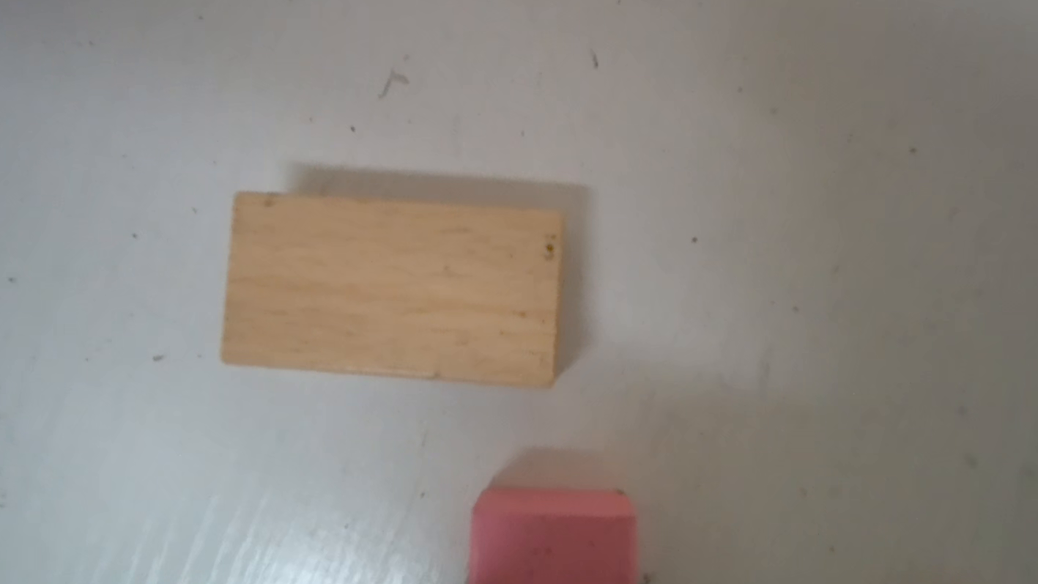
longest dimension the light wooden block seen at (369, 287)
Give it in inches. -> 2.3 in.
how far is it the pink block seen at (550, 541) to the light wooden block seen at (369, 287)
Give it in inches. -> 2.1 in.
